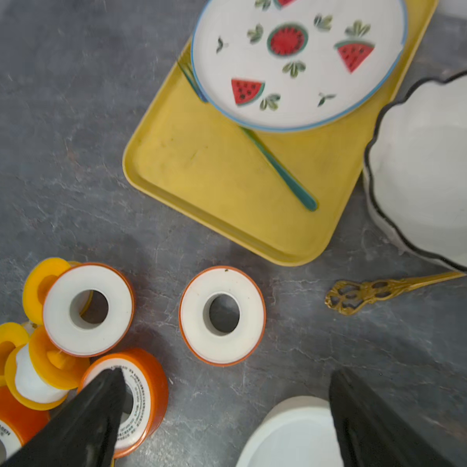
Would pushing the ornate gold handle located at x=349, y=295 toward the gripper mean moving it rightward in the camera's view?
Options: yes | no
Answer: no
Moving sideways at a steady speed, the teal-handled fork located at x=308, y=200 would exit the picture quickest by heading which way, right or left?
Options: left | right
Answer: right
